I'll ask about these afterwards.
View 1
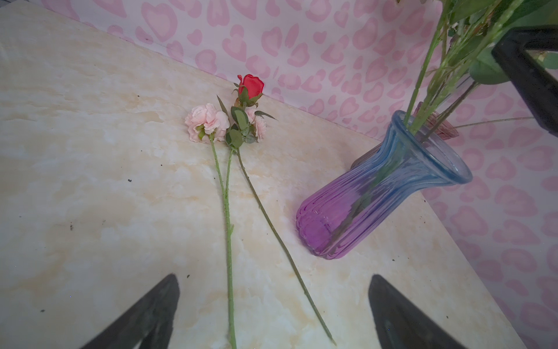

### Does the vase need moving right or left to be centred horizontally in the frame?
left

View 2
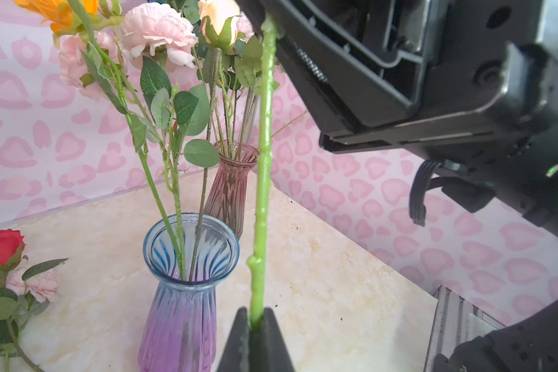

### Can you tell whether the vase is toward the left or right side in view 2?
left

